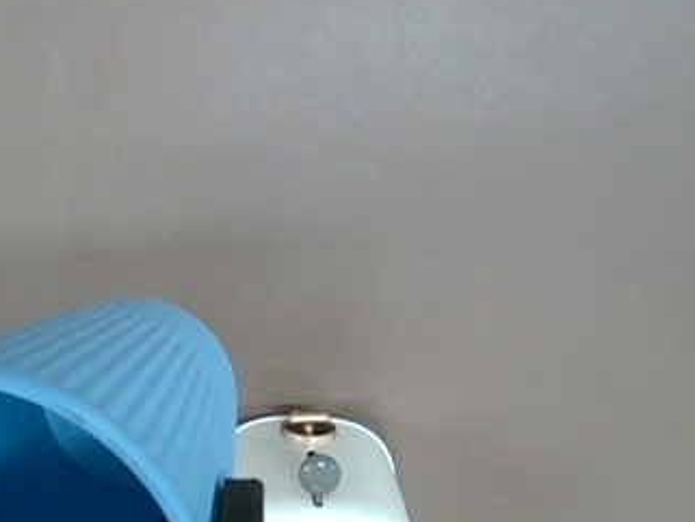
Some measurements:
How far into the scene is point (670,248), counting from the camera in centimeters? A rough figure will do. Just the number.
63

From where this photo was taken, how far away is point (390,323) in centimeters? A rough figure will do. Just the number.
62

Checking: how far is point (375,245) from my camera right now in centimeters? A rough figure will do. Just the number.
61

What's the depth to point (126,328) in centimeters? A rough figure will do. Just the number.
18

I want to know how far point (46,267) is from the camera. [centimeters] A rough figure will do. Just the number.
59

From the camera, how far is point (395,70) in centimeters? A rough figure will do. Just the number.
59

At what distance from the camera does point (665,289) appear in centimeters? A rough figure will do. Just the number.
64

